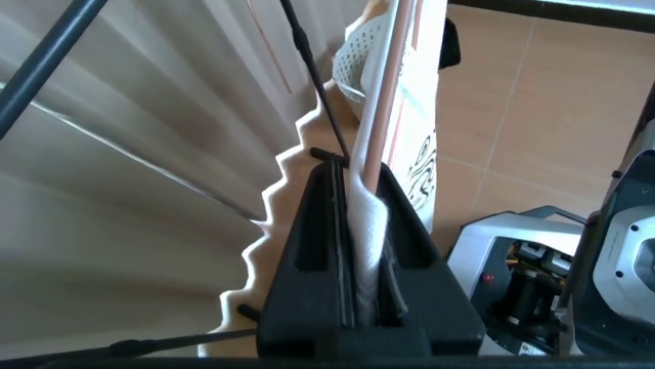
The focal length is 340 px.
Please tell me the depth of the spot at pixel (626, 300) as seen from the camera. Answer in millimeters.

388 mm

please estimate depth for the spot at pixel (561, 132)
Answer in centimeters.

135.2 cm

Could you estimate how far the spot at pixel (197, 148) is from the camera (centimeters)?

103.6 cm

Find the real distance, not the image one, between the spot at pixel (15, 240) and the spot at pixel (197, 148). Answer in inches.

19.7 in

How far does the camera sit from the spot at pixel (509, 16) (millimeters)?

1596 mm

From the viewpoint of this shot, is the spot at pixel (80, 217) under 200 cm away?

yep

